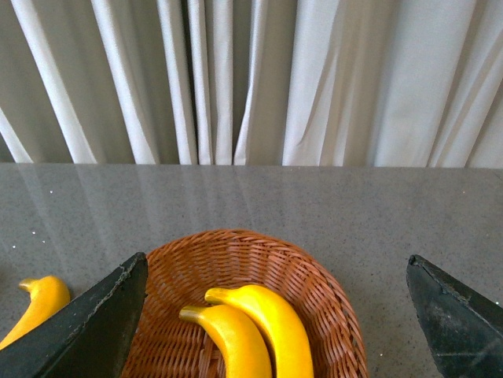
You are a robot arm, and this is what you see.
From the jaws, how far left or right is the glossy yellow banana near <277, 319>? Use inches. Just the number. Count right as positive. 0.6
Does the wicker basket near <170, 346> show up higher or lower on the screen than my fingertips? lower
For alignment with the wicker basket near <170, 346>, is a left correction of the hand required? yep
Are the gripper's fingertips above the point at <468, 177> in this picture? nope
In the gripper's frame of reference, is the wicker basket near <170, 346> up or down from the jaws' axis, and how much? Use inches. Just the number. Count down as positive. 8.4
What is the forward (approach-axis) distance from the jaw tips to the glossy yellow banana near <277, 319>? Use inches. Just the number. 4.4
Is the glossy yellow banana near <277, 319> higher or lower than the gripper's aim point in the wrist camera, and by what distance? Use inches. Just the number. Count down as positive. 6.8
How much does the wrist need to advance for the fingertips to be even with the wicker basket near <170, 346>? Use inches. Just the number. 4.4
